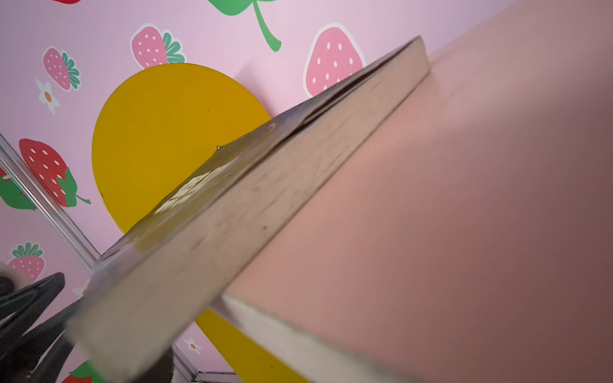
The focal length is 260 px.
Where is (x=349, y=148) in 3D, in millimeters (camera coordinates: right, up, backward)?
(13, 12, -81)

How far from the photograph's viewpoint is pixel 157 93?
0.801 feet

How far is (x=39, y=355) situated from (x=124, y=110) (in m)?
0.189

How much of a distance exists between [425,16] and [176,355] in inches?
37.03

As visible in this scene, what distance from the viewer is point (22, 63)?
1.508 feet

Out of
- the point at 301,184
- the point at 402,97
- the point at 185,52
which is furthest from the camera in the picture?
the point at 185,52

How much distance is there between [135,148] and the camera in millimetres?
225

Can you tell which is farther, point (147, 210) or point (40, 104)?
point (40, 104)

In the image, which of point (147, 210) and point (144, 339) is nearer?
point (144, 339)

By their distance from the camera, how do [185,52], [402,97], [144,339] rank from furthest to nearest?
[185,52]
[402,97]
[144,339]

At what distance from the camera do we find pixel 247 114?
0.990 ft

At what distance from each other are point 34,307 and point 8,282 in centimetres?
11.2

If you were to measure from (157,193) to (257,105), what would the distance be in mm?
150

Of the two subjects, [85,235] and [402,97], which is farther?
[85,235]

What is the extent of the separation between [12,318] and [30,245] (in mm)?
705

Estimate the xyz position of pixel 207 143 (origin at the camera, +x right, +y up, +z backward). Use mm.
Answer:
(-107, 48, -268)

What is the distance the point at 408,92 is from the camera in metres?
0.103

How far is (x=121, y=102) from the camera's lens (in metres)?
0.224

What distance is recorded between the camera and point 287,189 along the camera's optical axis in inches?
2.63

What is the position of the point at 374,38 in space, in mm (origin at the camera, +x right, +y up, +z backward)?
(65, 142, -269)

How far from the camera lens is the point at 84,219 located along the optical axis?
62.4cm

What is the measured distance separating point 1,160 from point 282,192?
3.041ft

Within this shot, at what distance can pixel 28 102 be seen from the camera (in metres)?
0.501
